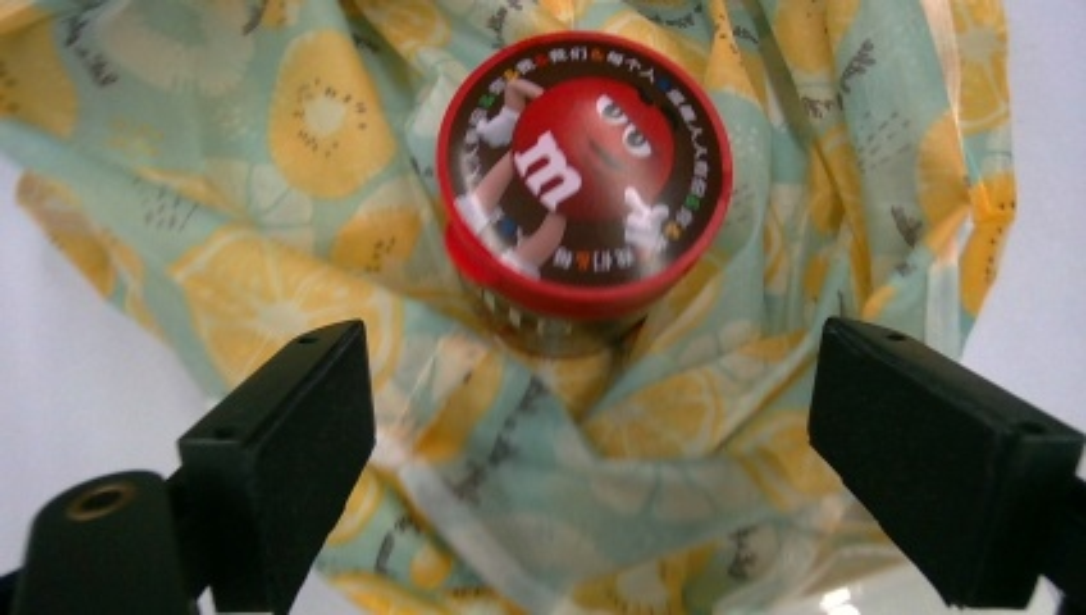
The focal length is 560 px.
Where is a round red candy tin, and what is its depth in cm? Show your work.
Location: (585, 155)
Opposite edges: (469, 79), (674, 284)
Size in pixels = sqrt((674 - 469)^2 + (284 - 79)^2) = 290 px
Actual size ≈ 6.1 cm
Distance = focal length * actual size / size in pixels = 560 * 6.1 / 290 = 11.8 cm
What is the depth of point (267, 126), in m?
0.169
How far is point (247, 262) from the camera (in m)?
0.125
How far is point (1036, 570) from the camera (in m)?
0.066
